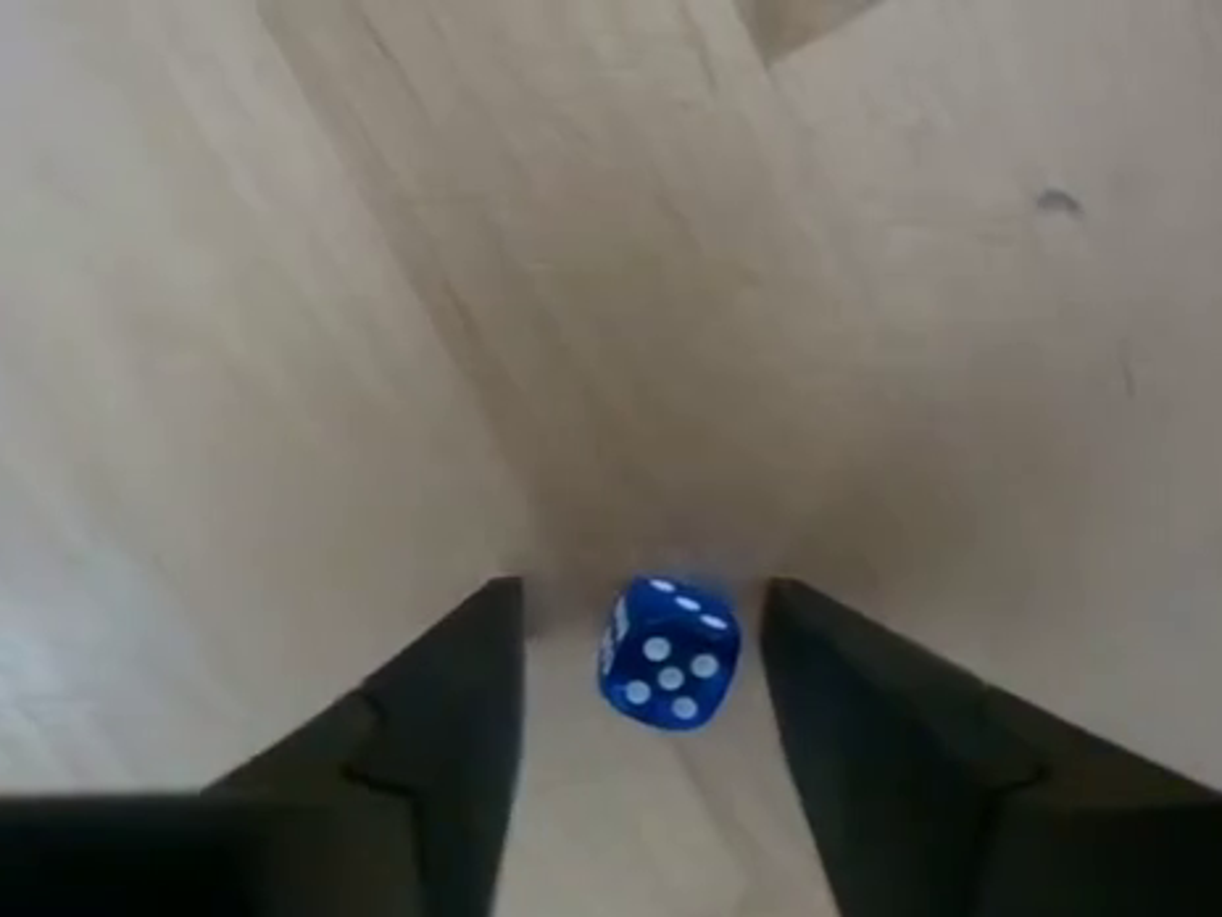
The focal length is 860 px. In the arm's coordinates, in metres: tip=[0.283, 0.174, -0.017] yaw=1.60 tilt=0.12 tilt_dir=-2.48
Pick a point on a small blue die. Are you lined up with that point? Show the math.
Small blue die: at (664, 654)
Where the gripper would land: (659, 617)
Offset right in the image ≈ 0.001 m
Offset up in the image ≈ 0.000 m
Image right, in the arm's axes = (cos(yaw), sin(yaw)) = (cos(1.60), sin(1.60)) = (-0.029, 1.000)
Image up, in the arm's axes = (-sin(yaw), cos(yaw)) = (-1.000, -0.029)
Move = offset right × image right + offset up × image up = 0.001 × (-0.029, 1.000) + 0.000 × (-1.000, -0.029) = (0.000, 0.001) m
Goal = tip + move = (0.283, 0.174) + (0.000, 0.001) = (0.283, 0.175) m
Distance to move = √(0.000² + 0.001²) = 0.001 m
Lined up (within 0.02 m)? 0.001 < 0.02, so yes
